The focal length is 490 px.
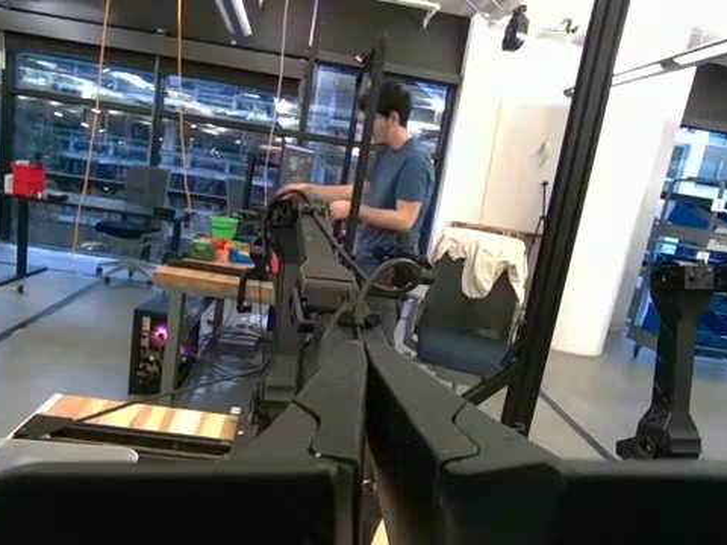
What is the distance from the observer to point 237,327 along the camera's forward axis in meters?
3.142

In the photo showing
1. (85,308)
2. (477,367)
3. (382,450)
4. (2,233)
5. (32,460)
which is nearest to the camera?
(382,450)

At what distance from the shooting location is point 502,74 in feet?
15.526

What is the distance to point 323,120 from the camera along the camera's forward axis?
459.6 cm

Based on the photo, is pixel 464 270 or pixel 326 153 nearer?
pixel 464 270

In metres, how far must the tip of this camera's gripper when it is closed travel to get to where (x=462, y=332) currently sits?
2.583

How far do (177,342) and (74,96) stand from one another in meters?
3.518

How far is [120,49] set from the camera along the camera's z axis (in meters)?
4.233

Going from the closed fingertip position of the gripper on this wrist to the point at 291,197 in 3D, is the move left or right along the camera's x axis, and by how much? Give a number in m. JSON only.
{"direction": "left", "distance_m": 0.099}

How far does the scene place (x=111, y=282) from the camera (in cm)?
434.7

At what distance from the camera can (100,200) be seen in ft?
13.537

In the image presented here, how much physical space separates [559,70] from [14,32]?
4977 millimetres

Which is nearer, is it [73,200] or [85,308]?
[85,308]

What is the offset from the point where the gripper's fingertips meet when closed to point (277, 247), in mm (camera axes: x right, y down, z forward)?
(-126, -56, 596)

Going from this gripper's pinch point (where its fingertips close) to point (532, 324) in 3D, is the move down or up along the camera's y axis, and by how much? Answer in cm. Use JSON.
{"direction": "down", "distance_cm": 5.5}

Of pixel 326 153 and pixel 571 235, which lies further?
pixel 326 153

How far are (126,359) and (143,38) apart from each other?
2.990 meters

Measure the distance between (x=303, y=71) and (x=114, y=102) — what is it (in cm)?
175.4

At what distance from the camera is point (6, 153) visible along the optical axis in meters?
4.268

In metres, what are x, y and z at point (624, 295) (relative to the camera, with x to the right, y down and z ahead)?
(2.442, 0.222, 4.794)

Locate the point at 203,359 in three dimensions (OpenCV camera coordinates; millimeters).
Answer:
(-867, 471, 2588)

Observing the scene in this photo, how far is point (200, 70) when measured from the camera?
4350mm

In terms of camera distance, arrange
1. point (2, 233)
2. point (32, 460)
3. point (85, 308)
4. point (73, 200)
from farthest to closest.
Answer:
point (2, 233), point (73, 200), point (85, 308), point (32, 460)

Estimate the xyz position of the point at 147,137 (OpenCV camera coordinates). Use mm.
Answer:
(-1997, -1253, 4383)

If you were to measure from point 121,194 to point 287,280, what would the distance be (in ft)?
14.107

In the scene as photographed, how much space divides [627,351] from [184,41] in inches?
201.54

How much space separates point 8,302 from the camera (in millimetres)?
3413
